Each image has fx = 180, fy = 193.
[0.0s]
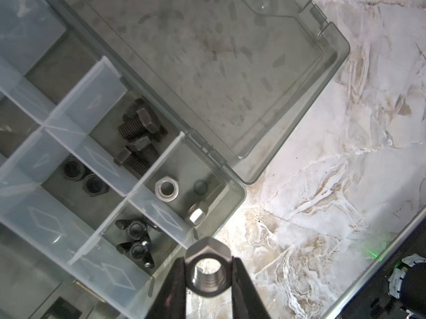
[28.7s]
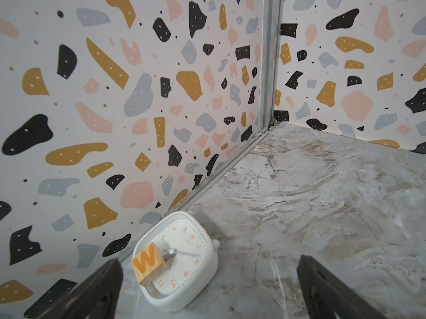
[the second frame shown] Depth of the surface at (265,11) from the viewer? About 15.9 inches from the camera.
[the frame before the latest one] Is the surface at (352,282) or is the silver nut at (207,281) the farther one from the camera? the surface at (352,282)
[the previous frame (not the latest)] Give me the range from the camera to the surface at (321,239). Looks like 8.9 inches.
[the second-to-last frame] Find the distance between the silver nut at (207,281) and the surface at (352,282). Roughly 10.0 inches.
